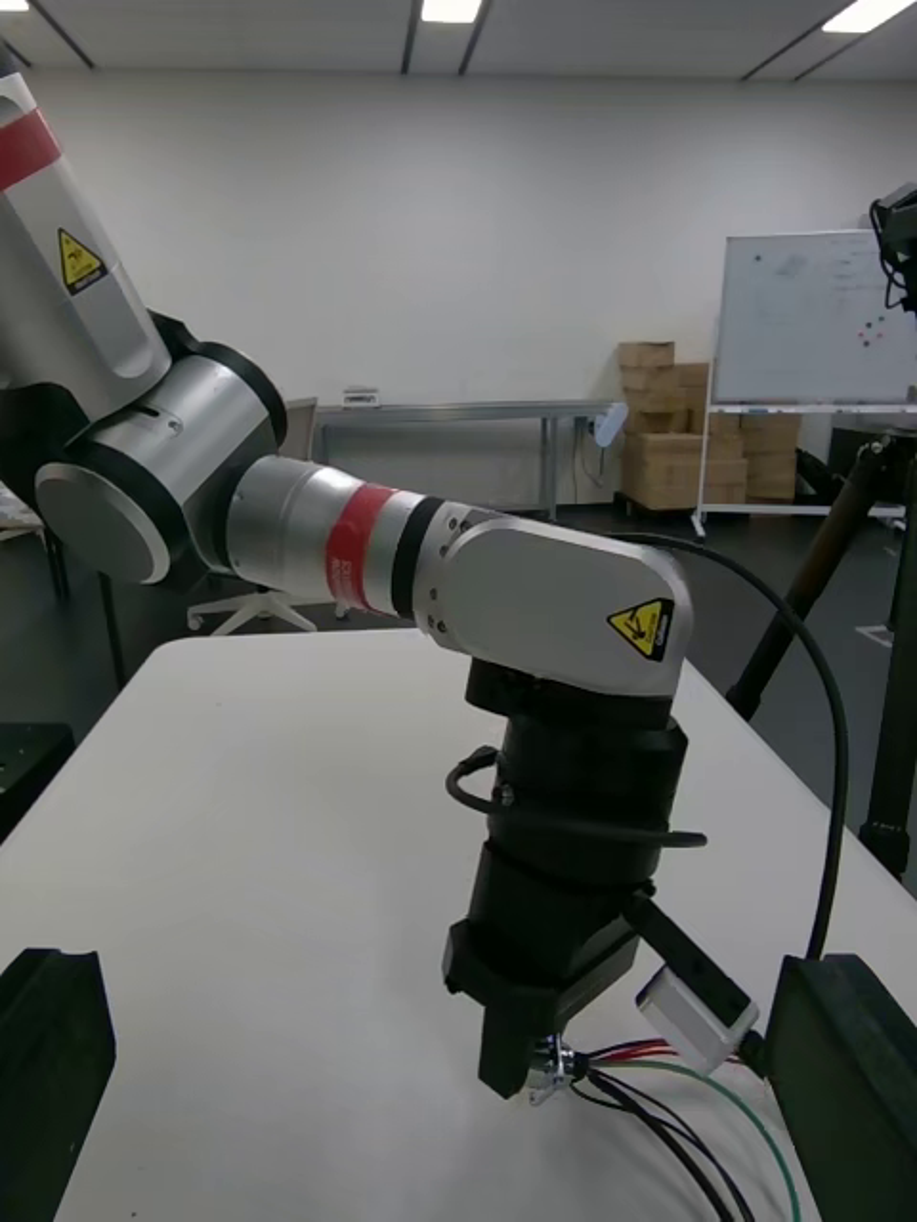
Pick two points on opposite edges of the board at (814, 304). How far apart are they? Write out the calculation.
True span ≈ 95.0 cm
Edges: (814, 233), (814, 403)
Apparent span = 403 - 233 = 170 px
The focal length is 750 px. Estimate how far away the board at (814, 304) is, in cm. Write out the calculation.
Distance from the camera = focal length × true span / apparent span = 750 × 95.0 / 170 = 419.1 cm
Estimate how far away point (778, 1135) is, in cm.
38.8
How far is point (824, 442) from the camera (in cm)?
510.8
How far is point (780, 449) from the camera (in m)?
4.95
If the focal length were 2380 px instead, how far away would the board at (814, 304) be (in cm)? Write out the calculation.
Distance from the camera = focal length × true span / apparent span = 2380 × 95.0 / 170 = 1330.0 cm
